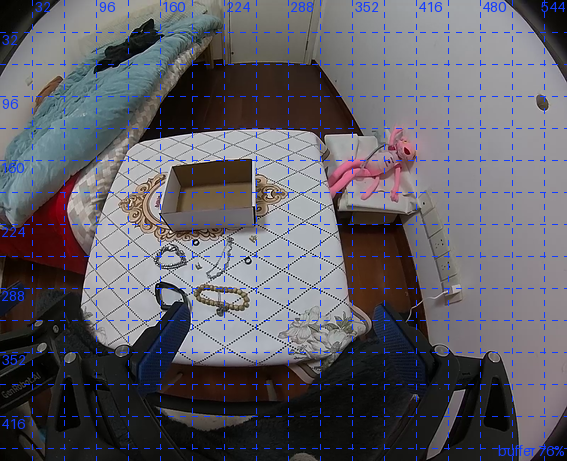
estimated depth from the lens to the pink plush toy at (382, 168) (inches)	32.4
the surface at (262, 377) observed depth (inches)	27.1
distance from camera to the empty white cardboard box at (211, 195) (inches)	18.0
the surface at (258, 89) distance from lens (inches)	57.2
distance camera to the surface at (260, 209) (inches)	17.9
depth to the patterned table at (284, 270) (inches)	15.9
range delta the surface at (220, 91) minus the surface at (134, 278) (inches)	41.6
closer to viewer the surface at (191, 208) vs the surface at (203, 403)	surface at (203, 403)
